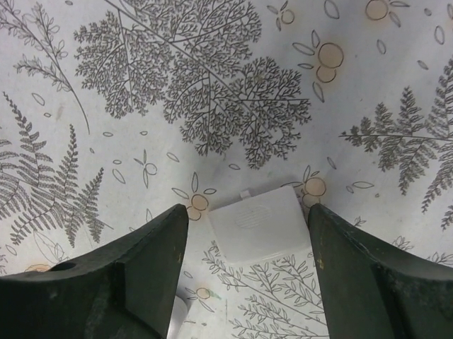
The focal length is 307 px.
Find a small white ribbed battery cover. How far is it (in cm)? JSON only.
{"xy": [258, 227], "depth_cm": 15.8}
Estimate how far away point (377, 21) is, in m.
0.123
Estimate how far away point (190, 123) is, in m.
0.151
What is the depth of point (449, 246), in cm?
14.4
